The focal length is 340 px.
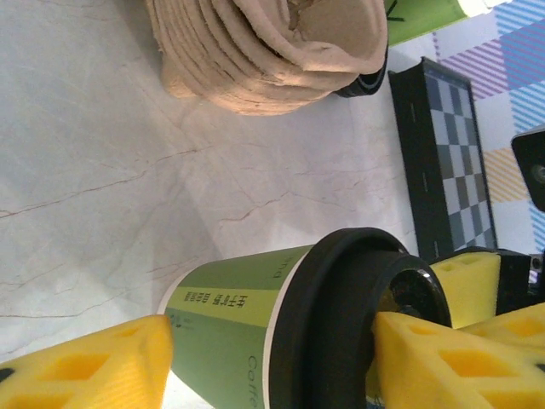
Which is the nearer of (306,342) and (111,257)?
(306,342)

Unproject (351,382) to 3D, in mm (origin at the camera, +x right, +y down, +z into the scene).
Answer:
(20, 43, 81)

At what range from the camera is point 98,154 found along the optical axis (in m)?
0.162

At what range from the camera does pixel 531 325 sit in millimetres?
108

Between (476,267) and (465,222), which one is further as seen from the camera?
(465,222)

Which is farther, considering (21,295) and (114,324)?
(114,324)

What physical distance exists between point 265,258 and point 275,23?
12.6 cm

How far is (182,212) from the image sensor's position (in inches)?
7.49

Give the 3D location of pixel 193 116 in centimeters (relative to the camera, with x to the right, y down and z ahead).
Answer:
(-4.5, -5.4, 20.2)

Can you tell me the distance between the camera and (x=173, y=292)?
16.7 cm

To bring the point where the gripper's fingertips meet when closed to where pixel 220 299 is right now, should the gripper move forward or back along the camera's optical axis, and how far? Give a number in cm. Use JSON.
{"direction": "forward", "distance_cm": 3.4}

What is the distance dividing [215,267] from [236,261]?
0.013 meters

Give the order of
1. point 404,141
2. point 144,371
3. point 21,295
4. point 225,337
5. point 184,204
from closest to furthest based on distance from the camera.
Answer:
1. point 144,371
2. point 225,337
3. point 21,295
4. point 184,204
5. point 404,141

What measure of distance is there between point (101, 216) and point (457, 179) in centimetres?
39.6

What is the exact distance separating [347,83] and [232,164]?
8.9 centimetres

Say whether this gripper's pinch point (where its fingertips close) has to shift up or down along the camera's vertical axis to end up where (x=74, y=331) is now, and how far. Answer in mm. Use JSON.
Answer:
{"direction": "down", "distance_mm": 21}

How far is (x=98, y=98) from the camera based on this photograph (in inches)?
6.50

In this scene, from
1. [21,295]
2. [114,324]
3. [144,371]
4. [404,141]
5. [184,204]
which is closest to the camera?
[144,371]

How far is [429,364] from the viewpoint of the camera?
2.49 inches

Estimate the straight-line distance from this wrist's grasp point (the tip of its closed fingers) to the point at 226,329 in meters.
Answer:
0.028

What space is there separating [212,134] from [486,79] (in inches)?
21.47

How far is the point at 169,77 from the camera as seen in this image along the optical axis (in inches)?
7.05

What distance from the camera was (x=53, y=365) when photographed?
6.7 cm

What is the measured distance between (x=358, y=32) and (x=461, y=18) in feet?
0.720

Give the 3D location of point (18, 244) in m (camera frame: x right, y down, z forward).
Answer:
(-0.103, 0.016, 0.136)

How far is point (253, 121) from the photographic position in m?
0.236

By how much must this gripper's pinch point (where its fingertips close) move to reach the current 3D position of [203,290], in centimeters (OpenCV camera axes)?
(-2.8, 0.1, 5.0)
